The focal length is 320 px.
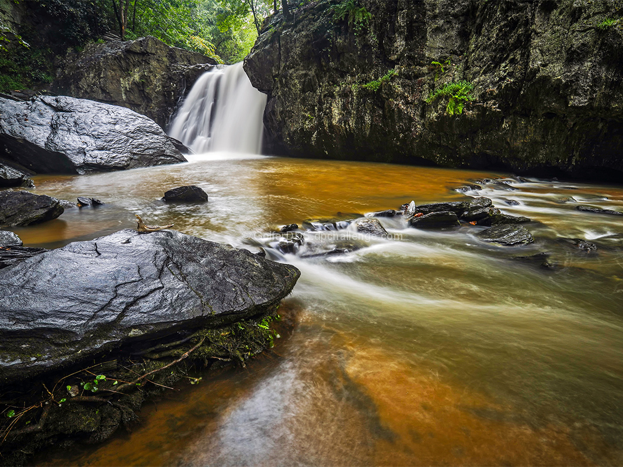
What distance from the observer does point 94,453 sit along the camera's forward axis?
149 centimetres

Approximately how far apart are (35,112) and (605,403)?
13.8m

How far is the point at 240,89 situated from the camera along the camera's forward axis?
15.7 meters

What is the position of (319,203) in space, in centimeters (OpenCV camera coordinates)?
(16, -58, 616)

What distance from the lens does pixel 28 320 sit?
66.5 inches

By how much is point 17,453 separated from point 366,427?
154 cm

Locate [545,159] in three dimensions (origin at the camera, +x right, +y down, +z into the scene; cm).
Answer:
(643, -205, 869)

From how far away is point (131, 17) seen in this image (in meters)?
19.9

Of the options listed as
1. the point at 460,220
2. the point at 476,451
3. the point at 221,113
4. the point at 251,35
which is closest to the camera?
the point at 476,451

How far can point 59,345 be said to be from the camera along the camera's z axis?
5.32ft

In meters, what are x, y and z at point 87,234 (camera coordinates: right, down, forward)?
(-2.93, 0.01, 4.32)

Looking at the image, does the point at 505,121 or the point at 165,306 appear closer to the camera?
the point at 165,306

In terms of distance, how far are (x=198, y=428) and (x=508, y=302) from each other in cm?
258

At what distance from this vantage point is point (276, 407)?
1.70m

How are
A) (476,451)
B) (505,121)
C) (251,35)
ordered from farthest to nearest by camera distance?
(251,35) > (505,121) > (476,451)

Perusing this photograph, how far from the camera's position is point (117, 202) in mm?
6233

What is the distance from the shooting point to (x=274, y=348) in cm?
218

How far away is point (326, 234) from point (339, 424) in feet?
10.4

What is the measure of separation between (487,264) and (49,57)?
21849 millimetres

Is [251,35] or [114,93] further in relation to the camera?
[251,35]

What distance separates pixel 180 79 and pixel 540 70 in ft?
51.6

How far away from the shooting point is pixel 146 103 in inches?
652
